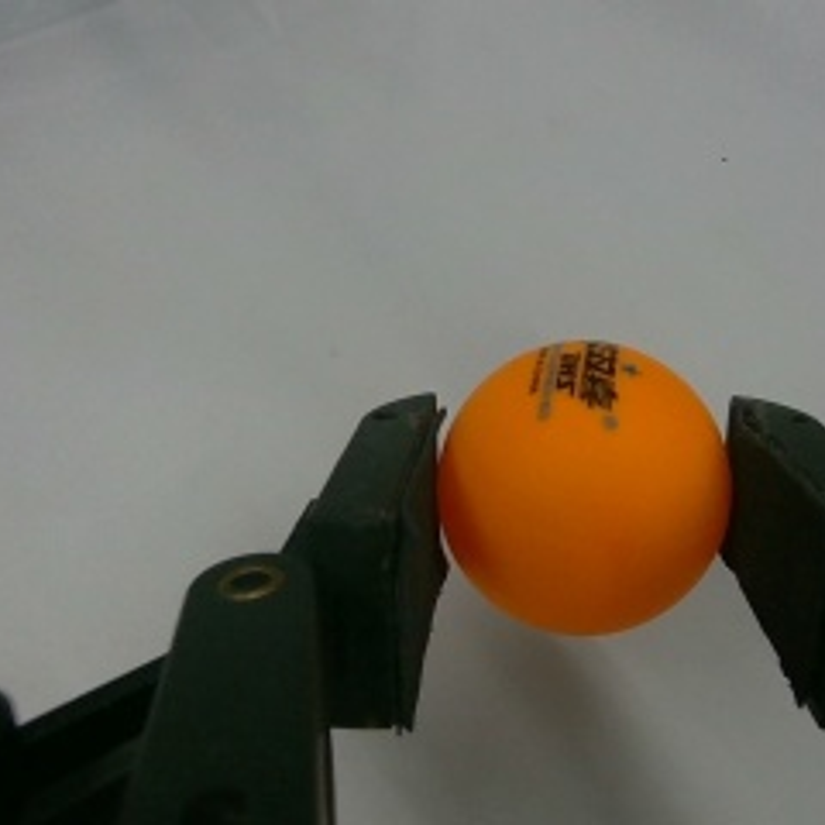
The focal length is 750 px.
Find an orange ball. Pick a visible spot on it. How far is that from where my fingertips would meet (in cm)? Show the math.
Where the fingertips would meet: pixel (580, 455), depth ~ 11.2 cm
Orange ball: pixel (586, 469), depth ~ 7.3 cm
Ahead = object depth - fingertip depth = 7.3 - 11.2 = -3.9 cm
Right of the fingertips ~ -0.3 cm
Down from the fingertips ~ -0.1 cm
Distance = sqrt(ahead**2 + right**2 + down**2) = sqrt((-3.9)**2 + (-0.3)**2 + (-0.1)**2) = 3.9 cm
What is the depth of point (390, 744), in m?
0.128
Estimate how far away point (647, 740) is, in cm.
13.4
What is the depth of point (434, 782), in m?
0.126
